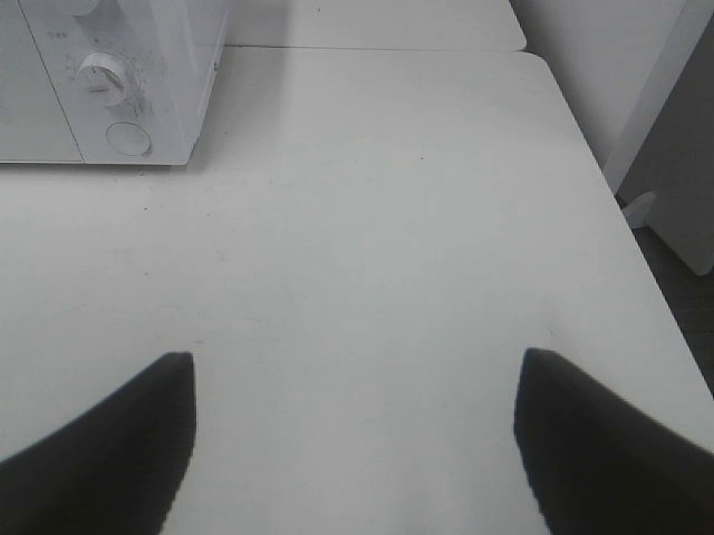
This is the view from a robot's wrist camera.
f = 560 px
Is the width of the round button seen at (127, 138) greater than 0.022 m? yes
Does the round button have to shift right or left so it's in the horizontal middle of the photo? right
